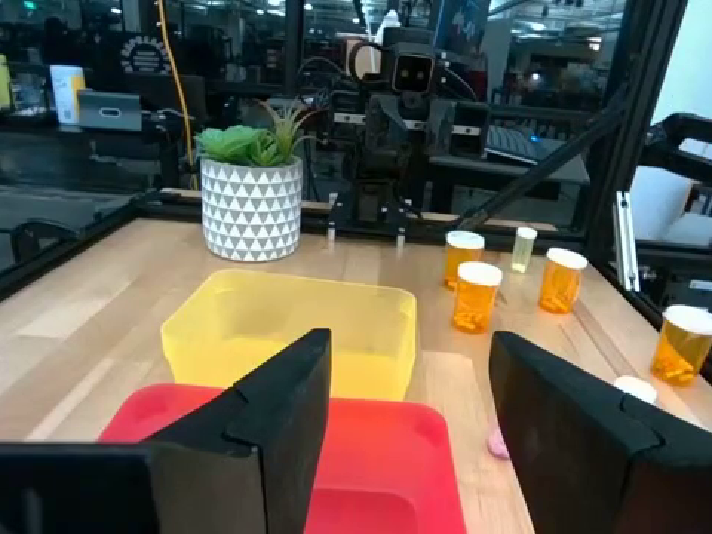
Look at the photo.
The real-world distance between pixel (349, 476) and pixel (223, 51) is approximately 286.7 cm.
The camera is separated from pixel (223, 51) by 272.5 cm.
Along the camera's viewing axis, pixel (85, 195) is 331.9 cm out.
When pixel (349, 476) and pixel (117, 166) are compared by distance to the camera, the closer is pixel (349, 476).
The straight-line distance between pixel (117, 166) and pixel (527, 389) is 365.4 cm.
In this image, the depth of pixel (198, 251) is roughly 65.6 cm.
